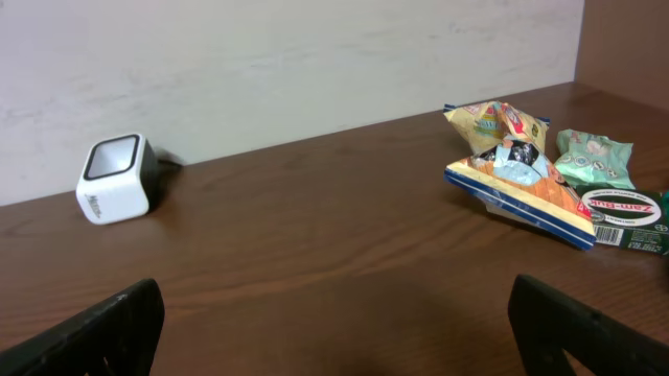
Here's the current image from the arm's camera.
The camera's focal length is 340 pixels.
how far the white scanner at (115, 179) from the snack bags at (518, 171) 46.6 centimeters.
how far the green box at (624, 209) from the green packet at (592, 157) 8.7 centimeters.
how far the surface at (119, 107) from the surface at (506, 285) 57.4 centimeters.
how far the surface at (390, 259) from the surface at (237, 350) 15.6 centimeters.
how far the surface at (458, 135) from the surface at (446, 126) 3.7 centimeters.
